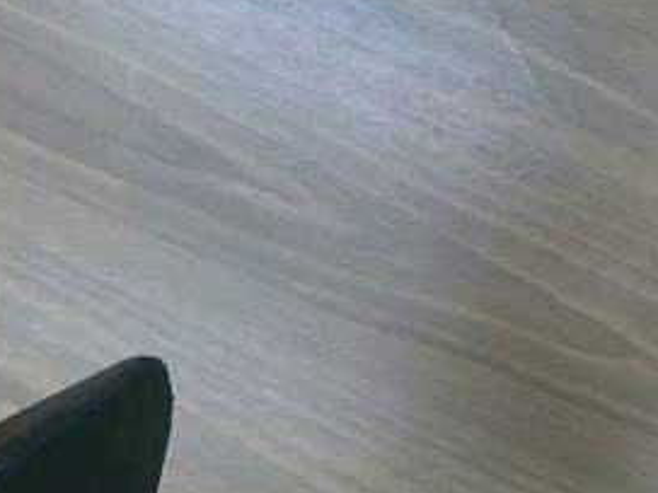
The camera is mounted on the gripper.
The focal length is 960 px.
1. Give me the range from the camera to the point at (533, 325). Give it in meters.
0.227 meters.
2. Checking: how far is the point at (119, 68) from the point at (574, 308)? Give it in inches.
5.1 inches.
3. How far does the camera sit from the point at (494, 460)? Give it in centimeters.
23.2 centimeters.
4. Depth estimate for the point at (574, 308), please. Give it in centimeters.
22.3 centimeters.
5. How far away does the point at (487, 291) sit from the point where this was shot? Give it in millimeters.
230 millimeters.
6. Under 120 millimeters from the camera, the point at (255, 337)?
No.
